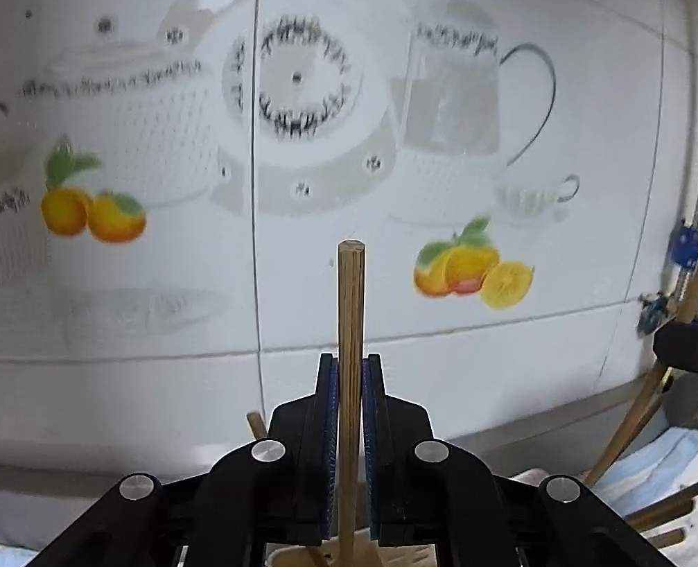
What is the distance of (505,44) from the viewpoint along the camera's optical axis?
22.3 centimetres

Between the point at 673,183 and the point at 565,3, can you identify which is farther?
the point at 673,183

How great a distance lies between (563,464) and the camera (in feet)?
1.284

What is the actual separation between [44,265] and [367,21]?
0.758 ft

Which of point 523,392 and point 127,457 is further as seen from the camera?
point 523,392

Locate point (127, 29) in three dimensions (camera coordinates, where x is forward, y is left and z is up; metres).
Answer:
(0.169, 0.114, 0.128)

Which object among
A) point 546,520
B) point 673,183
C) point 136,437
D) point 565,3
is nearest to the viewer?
point 546,520

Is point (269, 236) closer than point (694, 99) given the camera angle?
Yes

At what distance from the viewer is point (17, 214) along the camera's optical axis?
188 mm

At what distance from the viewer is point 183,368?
0.839ft

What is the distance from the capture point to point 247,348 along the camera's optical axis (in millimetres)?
261

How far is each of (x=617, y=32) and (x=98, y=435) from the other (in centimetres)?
49.3

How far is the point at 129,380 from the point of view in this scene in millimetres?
249

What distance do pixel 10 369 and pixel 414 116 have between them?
313 millimetres

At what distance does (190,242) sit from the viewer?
0.225 metres

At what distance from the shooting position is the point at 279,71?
0.200 m

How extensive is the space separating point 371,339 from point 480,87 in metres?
0.176

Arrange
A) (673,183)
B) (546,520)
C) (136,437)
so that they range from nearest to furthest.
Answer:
(546,520), (136,437), (673,183)

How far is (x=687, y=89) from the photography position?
273 mm

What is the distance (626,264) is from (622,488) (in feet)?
0.908

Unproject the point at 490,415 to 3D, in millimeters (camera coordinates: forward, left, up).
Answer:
(350, -124, -117)

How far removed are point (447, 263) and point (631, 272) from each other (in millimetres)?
207

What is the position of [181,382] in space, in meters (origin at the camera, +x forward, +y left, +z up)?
(0.259, 0.109, -0.065)
